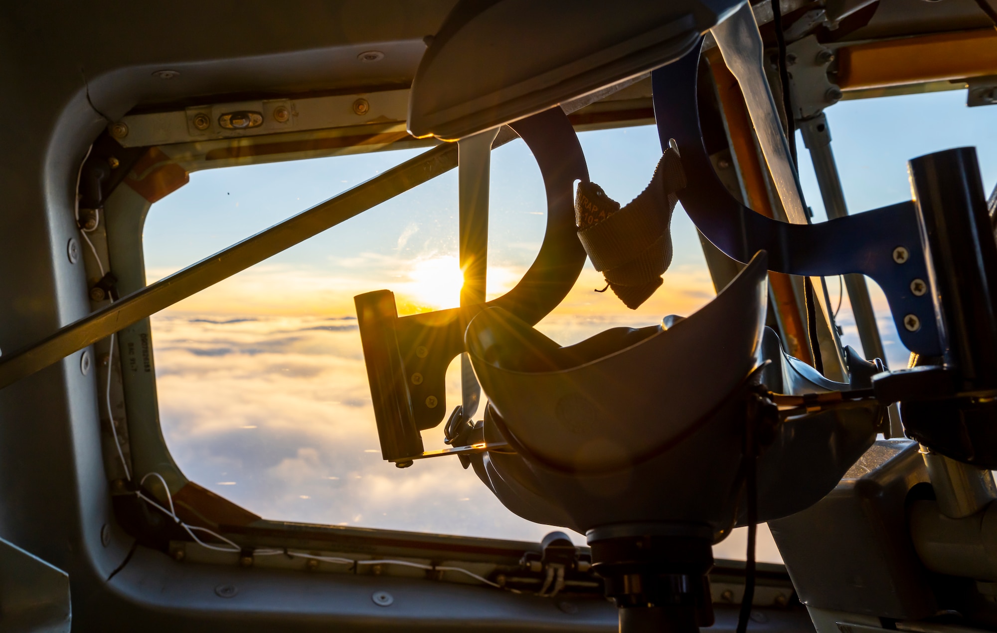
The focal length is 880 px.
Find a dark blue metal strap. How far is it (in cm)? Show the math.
Pixel: (797, 241)
Edges: (654, 115), (941, 345)
Apparent span = sqrt((941 - 654)^2 + (345 - 115)^2) = 368 px
True span: about 21.0 cm
Distance from the camera = focal length * true span / apparent span = 880 * 21.0 / 368 = 50.2 cm
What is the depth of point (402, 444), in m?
0.533
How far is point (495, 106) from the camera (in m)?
0.478
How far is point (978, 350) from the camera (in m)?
0.444
